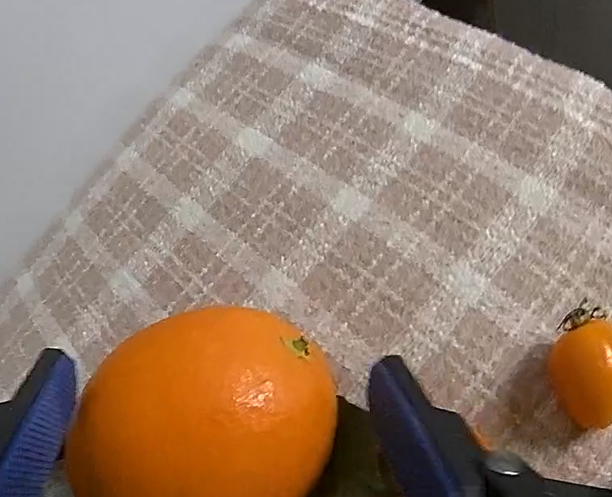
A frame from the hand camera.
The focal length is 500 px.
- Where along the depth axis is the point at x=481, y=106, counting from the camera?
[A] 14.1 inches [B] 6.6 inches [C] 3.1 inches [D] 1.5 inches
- B
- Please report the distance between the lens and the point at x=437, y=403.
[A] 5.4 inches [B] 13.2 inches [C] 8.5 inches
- A
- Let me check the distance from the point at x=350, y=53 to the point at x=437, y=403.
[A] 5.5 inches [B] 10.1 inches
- A
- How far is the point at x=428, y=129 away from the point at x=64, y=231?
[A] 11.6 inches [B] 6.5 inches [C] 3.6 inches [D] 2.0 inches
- B
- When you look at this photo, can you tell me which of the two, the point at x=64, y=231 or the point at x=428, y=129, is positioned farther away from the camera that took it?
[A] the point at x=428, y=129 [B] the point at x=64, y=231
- B
